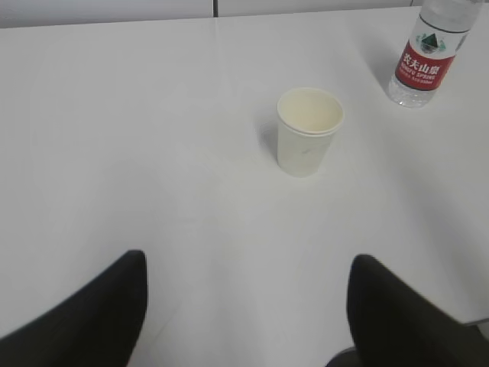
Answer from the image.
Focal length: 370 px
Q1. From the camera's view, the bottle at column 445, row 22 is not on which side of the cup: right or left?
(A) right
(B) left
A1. (B)

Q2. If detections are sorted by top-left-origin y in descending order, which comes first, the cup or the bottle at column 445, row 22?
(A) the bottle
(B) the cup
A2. (B)

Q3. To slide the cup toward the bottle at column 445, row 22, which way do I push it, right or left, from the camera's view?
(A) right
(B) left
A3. (A)

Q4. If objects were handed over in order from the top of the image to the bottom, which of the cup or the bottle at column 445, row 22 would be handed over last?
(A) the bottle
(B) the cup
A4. (B)

